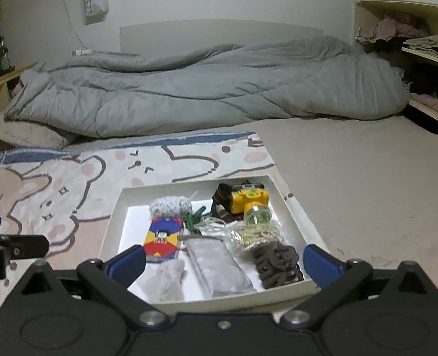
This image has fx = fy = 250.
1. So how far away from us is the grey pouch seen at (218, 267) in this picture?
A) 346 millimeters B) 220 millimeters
A
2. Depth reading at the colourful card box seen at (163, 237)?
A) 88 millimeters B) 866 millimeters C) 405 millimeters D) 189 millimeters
C
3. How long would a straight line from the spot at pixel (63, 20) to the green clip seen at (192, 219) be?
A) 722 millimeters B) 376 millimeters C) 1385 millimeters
C
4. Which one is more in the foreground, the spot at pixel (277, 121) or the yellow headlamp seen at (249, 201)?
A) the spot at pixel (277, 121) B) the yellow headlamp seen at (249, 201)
B
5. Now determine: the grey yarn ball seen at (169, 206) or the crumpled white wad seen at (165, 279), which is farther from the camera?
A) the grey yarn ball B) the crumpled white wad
A
